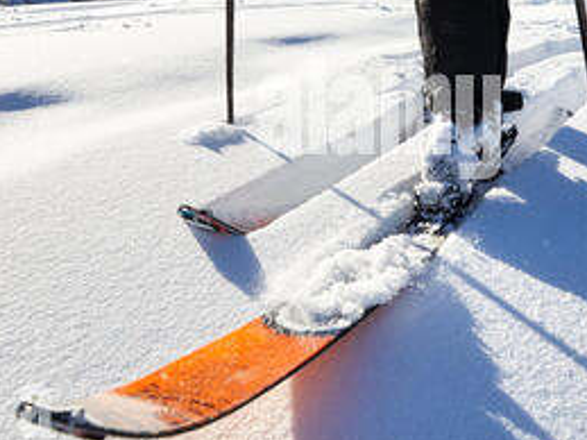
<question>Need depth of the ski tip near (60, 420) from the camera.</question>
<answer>27.2 in</answer>
